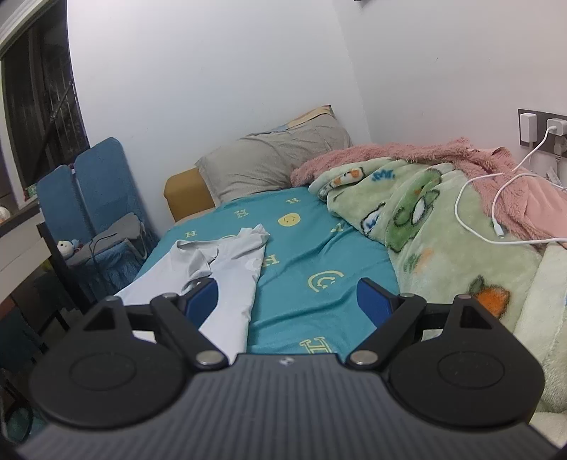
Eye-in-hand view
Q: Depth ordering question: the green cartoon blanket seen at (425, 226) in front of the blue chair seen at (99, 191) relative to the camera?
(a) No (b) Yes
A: b
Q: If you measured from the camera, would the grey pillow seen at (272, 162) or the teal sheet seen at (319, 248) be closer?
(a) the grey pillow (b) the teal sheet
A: b
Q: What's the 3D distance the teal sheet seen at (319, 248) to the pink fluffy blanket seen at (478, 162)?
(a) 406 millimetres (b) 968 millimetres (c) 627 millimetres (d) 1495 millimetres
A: a
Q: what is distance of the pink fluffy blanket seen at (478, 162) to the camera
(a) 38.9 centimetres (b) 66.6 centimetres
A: a
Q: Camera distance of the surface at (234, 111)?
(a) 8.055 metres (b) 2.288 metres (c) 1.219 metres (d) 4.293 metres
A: c
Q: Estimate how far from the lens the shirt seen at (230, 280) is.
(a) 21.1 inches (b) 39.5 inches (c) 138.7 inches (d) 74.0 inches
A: a
